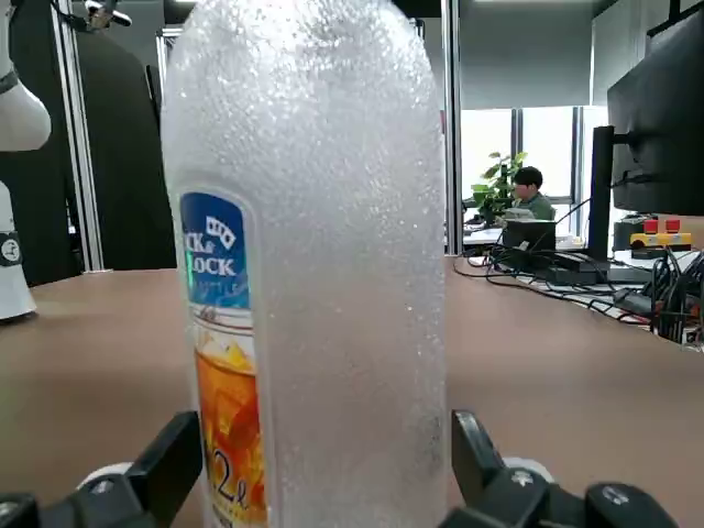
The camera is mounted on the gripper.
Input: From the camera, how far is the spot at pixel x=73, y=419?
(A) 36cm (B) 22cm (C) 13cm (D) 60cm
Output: (A) 36cm
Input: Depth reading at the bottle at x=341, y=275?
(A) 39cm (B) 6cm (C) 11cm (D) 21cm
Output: (C) 11cm
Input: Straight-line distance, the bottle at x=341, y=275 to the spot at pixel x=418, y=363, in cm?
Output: 4cm
